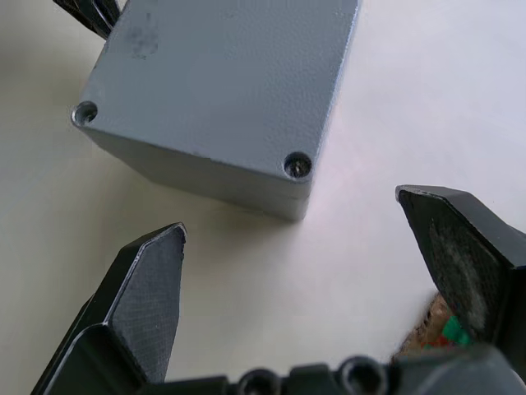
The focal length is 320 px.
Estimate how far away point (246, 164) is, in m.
0.083
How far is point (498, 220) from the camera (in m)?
0.067
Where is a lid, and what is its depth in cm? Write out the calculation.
Position in the image: (225, 81)
Edge pixels: (110, 36), (333, 93)
Apparent size = sqrt((333 - 110)^2 + (93 - 36)^2) = 230 px
True size: about 6.7 cm
Depth = focal length * true size / apparent size = 320 * 6.7 / 230 = 9.3 cm
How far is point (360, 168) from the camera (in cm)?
12.9
